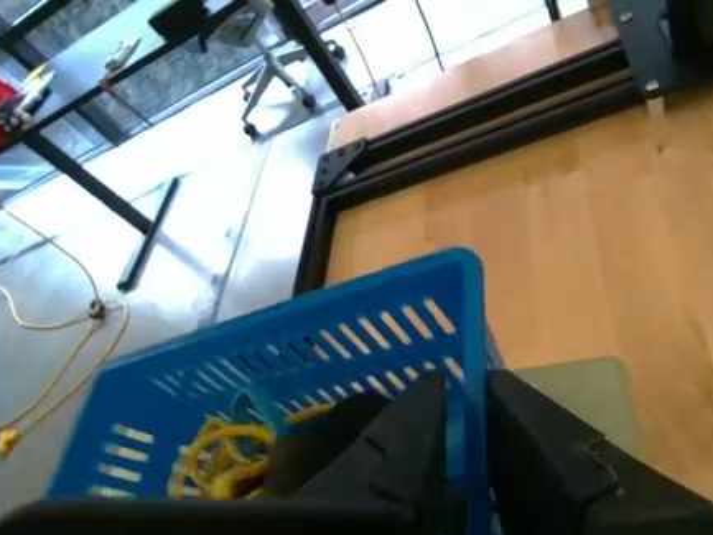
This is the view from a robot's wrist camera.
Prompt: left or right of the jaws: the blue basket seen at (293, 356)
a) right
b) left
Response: b

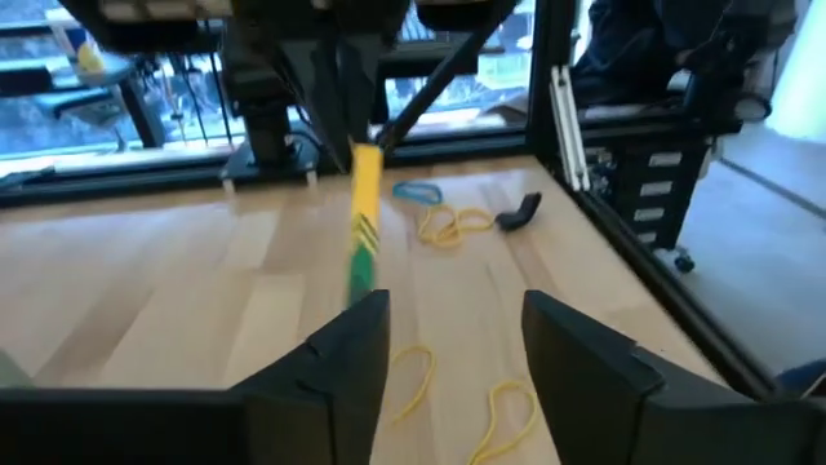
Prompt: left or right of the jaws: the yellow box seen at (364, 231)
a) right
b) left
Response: b

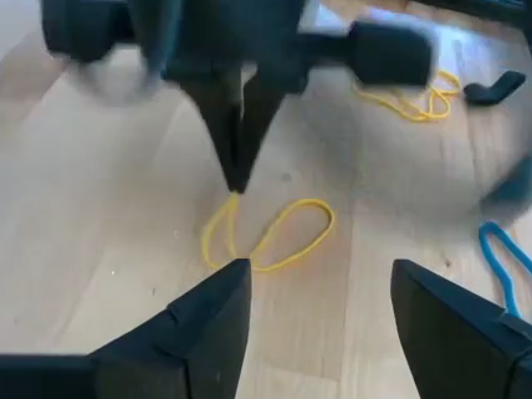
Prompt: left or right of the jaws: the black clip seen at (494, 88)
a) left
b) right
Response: b

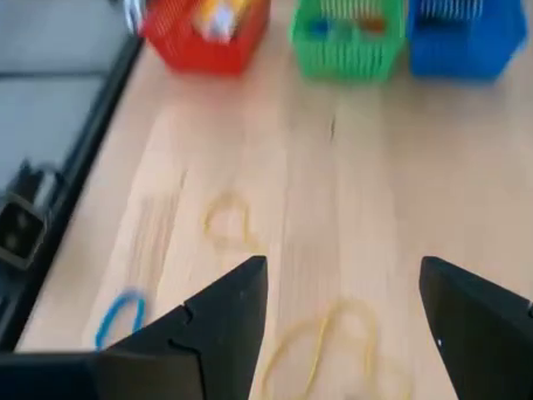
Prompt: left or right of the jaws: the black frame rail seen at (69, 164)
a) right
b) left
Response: b

